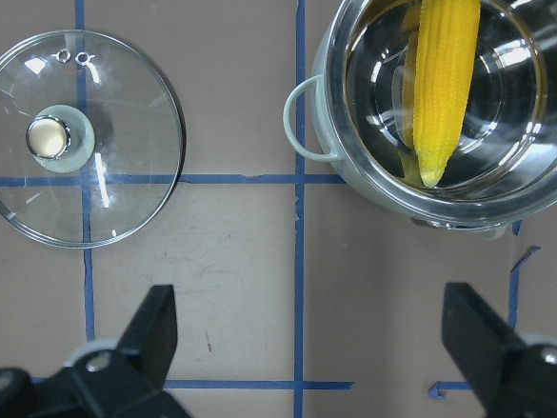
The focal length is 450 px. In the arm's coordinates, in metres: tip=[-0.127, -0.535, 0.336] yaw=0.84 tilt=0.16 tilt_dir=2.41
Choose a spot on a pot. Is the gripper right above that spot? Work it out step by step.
Pot: pixel (510, 166)
Going straight down, the gripper lands at: (294, 208)
Gap right in the image ≈ 0.197 m
Gap up in the image ≈ 0.044 m
Image right, in the arm's axes = (cos(yaw), sin(yaw)) = (cos(0.84), sin(0.84)) = (0.667, 0.745)
Image up, in the arm's axes = (-sin(yaw), cos(yaw)) = (-0.745, 0.667)
Move = gap right × image right + gap up × image up = 0.197 × (0.667, 0.745) + 0.044 × (-0.745, 0.667) = (0.099, 0.176) m
Goal = tip + move = (-0.127, -0.535) + (0.099, 0.176) = (-0.028, -0.359) m
Length of the move = √(0.099² + 0.176²) = 0.202 m
Lined up (within 0.02 m)? 0.202 ≥ 0.02, so no
